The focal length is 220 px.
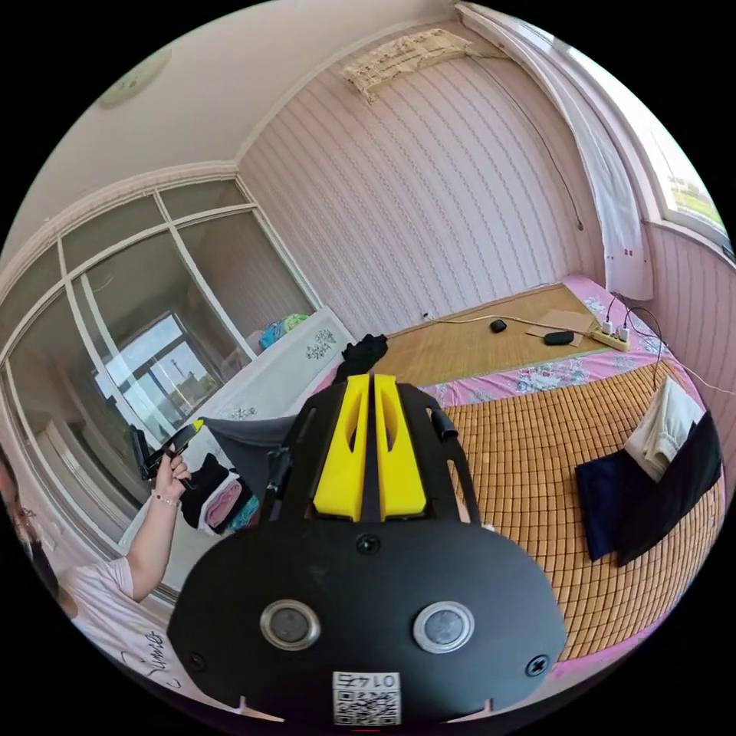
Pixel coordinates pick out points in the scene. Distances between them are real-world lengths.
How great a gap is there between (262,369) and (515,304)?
219.0 cm

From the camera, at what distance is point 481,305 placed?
5.642 ft

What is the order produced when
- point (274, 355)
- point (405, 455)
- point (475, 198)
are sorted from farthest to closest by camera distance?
1. point (274, 355)
2. point (475, 198)
3. point (405, 455)

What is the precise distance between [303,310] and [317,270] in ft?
1.61

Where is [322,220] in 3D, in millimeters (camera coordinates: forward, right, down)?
(1791, -432, -1548)

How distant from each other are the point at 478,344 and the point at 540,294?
0.81 m

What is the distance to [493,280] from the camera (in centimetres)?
158.8

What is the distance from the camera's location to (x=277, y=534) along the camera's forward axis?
0.04 m

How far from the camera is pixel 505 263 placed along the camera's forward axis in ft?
4.76

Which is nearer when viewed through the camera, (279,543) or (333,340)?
(279,543)

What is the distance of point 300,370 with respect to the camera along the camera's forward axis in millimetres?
1999

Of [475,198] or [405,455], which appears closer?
[405,455]

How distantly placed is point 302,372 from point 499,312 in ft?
5.94

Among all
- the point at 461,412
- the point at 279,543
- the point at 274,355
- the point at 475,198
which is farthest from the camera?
the point at 274,355

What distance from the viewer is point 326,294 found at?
2.38 m

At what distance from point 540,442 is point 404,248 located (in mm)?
1799

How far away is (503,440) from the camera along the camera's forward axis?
71.6 centimetres

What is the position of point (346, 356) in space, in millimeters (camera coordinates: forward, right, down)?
(2244, -206, -204)

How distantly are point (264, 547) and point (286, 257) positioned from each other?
2.70 m

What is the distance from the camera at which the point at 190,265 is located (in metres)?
1.35

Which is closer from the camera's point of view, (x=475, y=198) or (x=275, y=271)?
(x=475, y=198)

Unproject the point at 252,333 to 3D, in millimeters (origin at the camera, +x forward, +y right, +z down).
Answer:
(1994, -1154, -432)

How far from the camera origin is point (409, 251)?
1729mm
